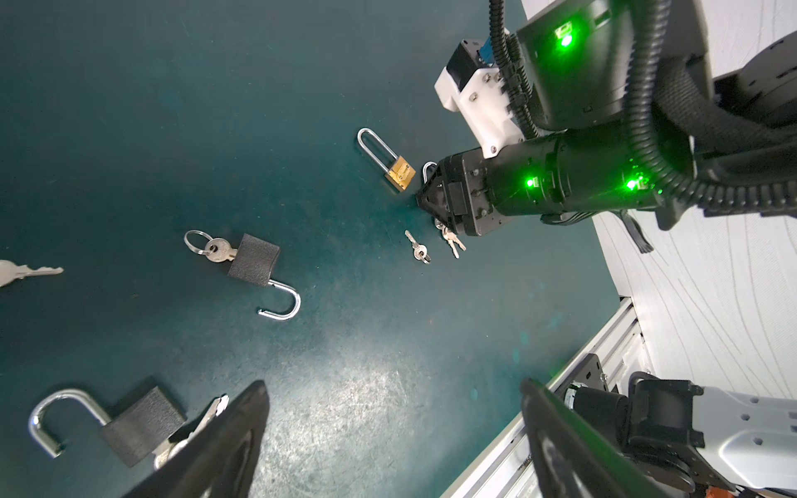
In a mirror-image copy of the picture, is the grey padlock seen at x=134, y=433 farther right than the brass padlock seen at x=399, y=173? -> yes
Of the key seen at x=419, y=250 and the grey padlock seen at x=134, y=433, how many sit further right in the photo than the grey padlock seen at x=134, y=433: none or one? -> one
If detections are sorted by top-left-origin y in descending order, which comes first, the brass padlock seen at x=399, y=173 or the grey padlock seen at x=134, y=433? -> the grey padlock
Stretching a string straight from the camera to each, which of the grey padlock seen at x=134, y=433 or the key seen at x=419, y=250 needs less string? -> the grey padlock
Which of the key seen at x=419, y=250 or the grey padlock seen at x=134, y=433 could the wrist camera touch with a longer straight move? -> the key
